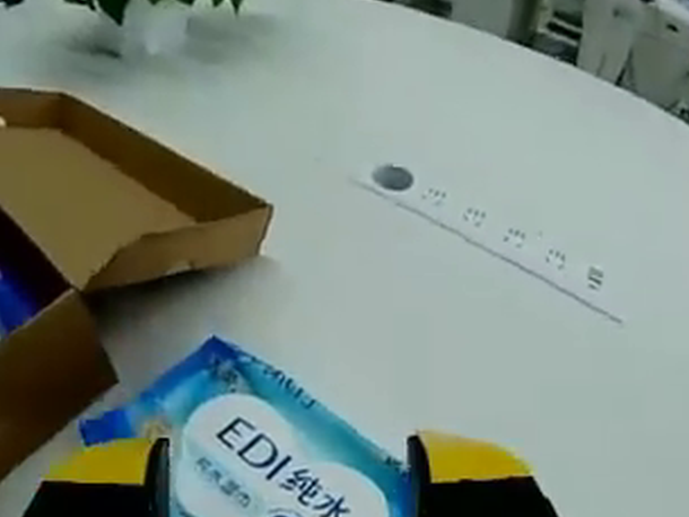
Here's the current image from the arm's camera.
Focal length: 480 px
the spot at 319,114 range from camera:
52.8 cm
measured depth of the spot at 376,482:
21.3 cm
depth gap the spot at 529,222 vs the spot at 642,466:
16.7 cm
